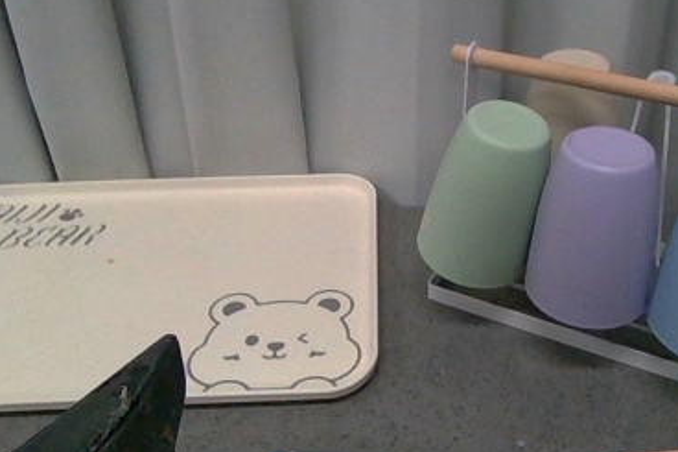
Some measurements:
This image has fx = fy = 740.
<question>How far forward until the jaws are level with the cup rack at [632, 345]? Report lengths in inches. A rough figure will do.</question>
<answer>11 in</answer>
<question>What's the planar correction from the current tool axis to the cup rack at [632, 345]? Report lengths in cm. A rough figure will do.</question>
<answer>right by 14 cm, then down by 26 cm</answer>
